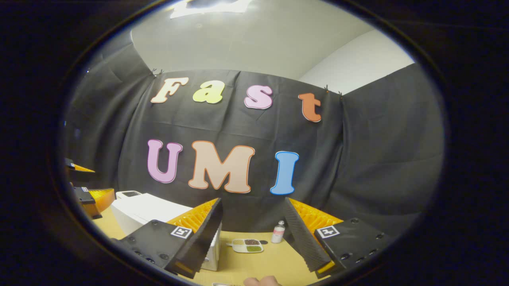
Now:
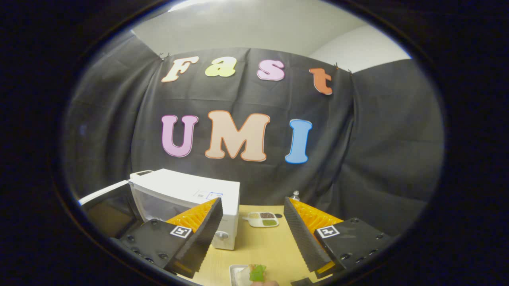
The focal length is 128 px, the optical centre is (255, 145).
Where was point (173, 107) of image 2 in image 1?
[159, 131]
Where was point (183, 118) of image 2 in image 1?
[168, 145]
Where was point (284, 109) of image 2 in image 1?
[270, 140]
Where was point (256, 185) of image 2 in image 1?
[240, 215]
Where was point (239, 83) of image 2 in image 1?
[226, 111]
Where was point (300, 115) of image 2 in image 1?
[286, 146]
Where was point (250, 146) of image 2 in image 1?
[234, 178]
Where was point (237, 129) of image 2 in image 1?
[221, 161]
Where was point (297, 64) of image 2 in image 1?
[286, 89]
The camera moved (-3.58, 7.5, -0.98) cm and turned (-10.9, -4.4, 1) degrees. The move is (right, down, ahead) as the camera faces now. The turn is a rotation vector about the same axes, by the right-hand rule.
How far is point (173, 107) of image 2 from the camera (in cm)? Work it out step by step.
Same point in image 1: (159, 131)
Lens distortion: too large to triangulate
Estimated depth ≈ 74.7 cm
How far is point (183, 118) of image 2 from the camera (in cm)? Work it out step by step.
Same point in image 1: (168, 145)
Lens distortion: too large to triangulate
Estimated depth ≈ 74.1 cm
